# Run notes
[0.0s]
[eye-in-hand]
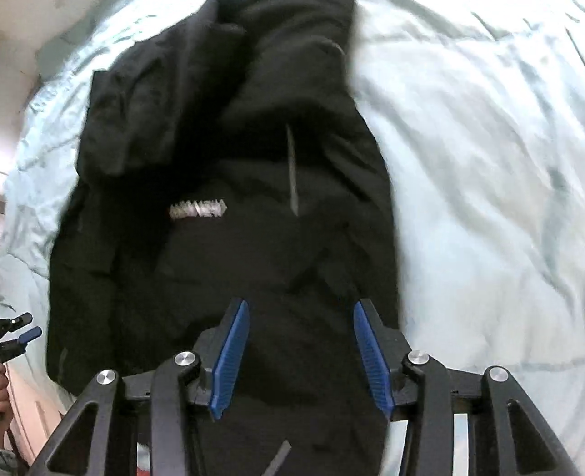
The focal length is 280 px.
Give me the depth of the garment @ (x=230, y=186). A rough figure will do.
Approximately 242 mm.

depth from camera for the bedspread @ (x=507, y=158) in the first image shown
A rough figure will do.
Approximately 156 mm.

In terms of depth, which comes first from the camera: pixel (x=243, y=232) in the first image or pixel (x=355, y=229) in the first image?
Pixel (x=355, y=229) in the first image.

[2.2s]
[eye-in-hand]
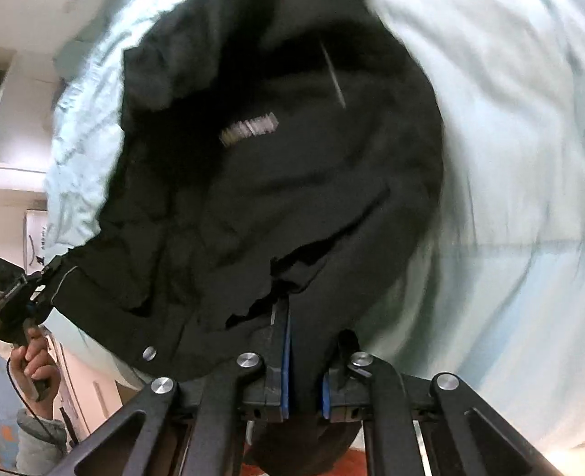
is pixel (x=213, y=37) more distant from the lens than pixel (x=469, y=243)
Yes.

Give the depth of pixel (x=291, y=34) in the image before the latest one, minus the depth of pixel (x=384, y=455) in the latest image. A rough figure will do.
181 mm.

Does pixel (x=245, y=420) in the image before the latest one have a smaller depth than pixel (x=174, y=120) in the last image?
Yes.

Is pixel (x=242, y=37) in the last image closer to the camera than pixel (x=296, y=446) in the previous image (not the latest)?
No.

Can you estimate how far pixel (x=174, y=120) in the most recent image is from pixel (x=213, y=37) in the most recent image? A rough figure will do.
Approximately 97 mm.

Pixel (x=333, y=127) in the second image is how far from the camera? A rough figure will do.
Approximately 205 mm.

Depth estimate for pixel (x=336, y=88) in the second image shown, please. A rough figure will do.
Approximately 205 mm.

